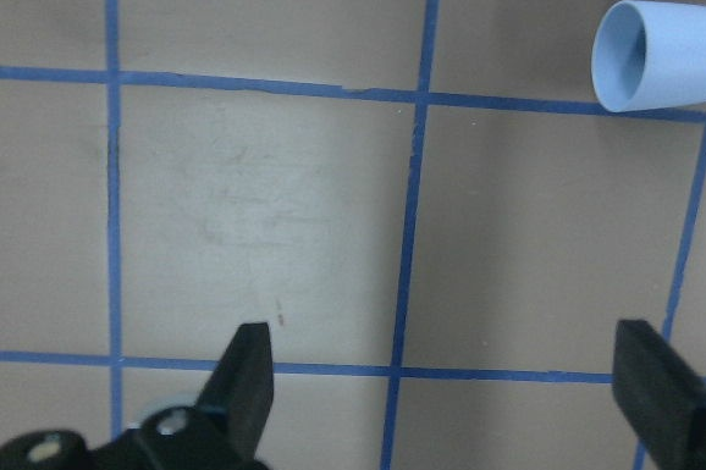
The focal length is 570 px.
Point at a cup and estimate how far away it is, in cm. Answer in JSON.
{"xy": [661, 54], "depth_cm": 38.8}
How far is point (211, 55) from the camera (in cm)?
41.7
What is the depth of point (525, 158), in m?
0.47
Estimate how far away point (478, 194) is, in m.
0.47
